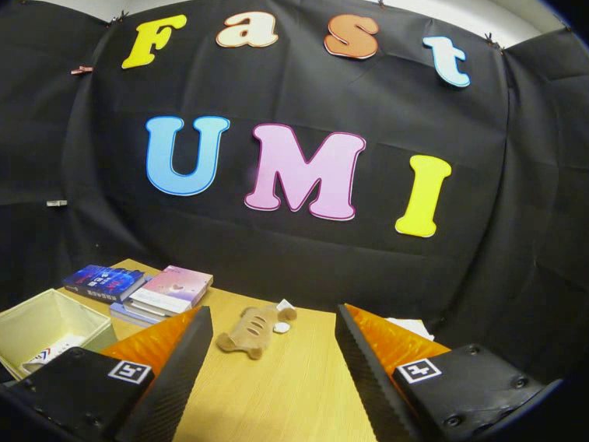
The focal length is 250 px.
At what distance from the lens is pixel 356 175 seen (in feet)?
2.52

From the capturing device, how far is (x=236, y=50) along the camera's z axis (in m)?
0.71

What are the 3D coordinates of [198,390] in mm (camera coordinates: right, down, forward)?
(-180, 389, 371)

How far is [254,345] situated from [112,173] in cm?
92.0

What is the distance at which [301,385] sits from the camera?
427mm

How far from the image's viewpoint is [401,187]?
76.4cm

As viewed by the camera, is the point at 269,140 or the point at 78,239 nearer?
the point at 269,140

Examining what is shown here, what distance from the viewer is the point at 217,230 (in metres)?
0.84

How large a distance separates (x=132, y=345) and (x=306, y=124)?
0.79 m

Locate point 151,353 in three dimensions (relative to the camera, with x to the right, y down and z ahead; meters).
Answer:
(-0.060, 0.067, 0.083)

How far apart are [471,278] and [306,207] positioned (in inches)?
28.48

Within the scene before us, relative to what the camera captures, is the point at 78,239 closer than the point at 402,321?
No

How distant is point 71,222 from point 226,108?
3.040ft

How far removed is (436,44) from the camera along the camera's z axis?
61.5 centimetres

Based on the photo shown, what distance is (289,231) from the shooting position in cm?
81.8

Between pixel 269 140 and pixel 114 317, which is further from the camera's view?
pixel 269 140

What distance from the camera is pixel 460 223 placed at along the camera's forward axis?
774 millimetres

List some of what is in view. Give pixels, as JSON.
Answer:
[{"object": "light wooden table", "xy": [273, 417]}]
